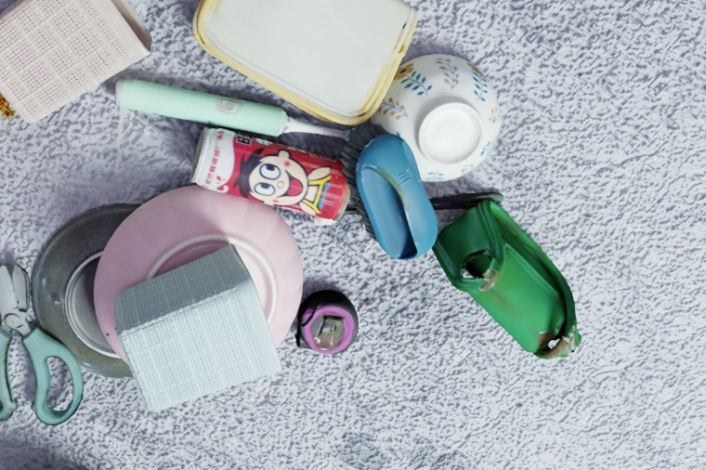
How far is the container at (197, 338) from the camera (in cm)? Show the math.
Edge pixels: (123, 352), (261, 306)
Real size parallel to the image plane ≈ 11.8 cm
Size in pixels = √((261 - 123)² + (352 - 306)²) = 145 px
Focal length ≈ 850 px
Distance from the camera = focal length × real size / size in pixels = 850 × 11.8 / 145 = 69.2 cm
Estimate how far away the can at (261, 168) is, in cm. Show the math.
Edge pixels: (195, 153), (350, 195)
Real size parallel to the image plane ≈ 13.8 cm
Size in pixels = √((350 - 195)² + (195 - 153)²) = 161 px
Distance from the camera = focal length × real size / size in pixels = 850 × 13.8 / 161 = 72.9 cm
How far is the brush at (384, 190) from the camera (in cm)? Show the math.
Edge pixels: (365, 122), (417, 258)
Real size parallel to the image plane ≈ 12.1 cm
Size in pixels = √((417 - 365)² + (258 - 122)²) = 146 px
Distance from the camera = focal length × real size / size in pixels = 850 × 12.1 / 146 = 70.4 cm
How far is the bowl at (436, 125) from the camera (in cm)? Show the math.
Edge pixels: (400, 65), (483, 160)
Real size parallel to the image plane ≈ 10.8 cm
Size in pixels = √((483 - 400)² + (160 - 65)²) = 126 px
Distance from the camera = focal length × real size / size in pixels = 850 × 10.8 / 126 = 72.9 cm
